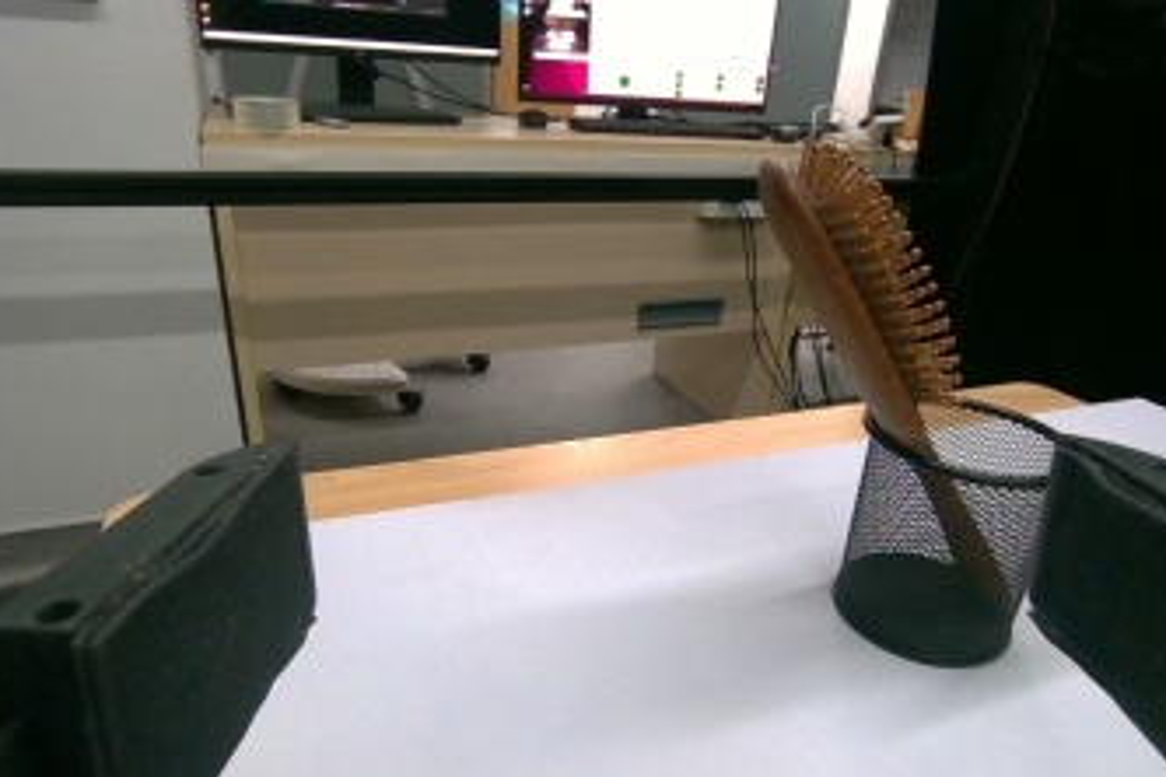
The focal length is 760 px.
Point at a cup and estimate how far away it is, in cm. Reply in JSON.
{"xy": [947, 516], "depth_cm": 31.1}
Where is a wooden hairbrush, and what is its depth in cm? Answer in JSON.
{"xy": [838, 225], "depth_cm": 27.9}
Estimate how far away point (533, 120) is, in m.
1.640
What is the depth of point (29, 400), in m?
1.243
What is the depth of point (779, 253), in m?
1.692
